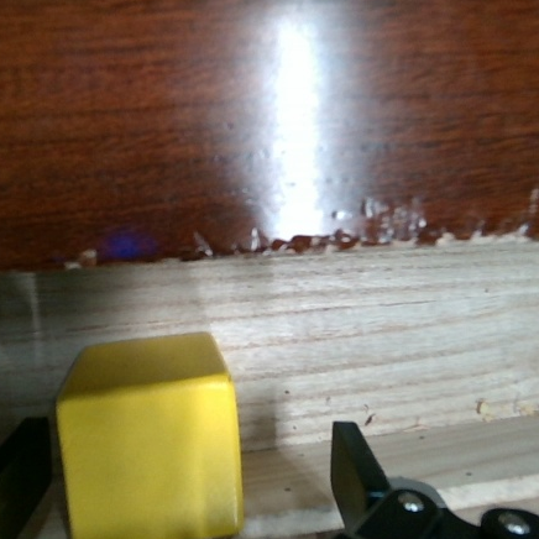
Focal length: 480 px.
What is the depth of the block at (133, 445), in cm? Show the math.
True span ~ 4.8 cm
Edge pixels: (62, 454), (237, 432)
Span in the image = sqrt((237 - 62)**2 + (454 - 432)**2) = 176 px
Depth = focal length * true span / span in the image = 480 * 4.8 / 176 = 13.1 cm
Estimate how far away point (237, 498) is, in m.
0.136
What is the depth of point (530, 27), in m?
0.097
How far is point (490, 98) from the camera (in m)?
0.097
